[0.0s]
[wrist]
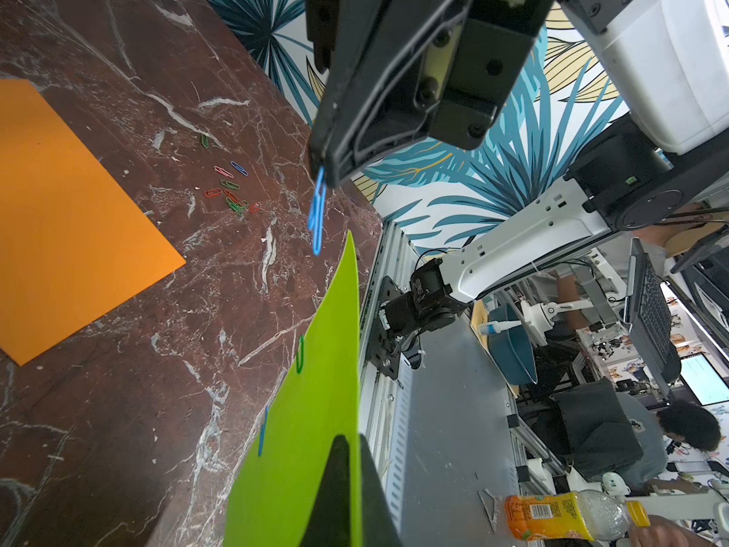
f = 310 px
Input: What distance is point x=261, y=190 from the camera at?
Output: approx. 46.4 cm
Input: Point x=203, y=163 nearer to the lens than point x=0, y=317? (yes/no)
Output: no
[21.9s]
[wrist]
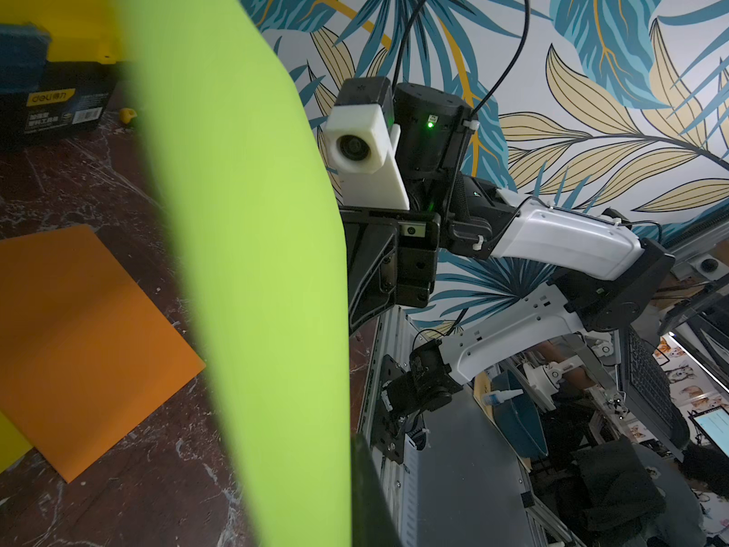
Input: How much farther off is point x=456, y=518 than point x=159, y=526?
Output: approx. 29.4 cm
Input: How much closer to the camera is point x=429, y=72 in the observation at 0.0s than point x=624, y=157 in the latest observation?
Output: 50.7 cm
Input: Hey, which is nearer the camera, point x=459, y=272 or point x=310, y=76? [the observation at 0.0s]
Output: point x=459, y=272
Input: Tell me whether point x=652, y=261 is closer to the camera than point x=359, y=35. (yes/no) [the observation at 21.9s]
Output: yes
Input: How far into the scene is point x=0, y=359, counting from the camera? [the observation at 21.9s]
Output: approx. 23.5 cm
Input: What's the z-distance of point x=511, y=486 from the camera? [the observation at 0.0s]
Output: approx. 66.2 cm
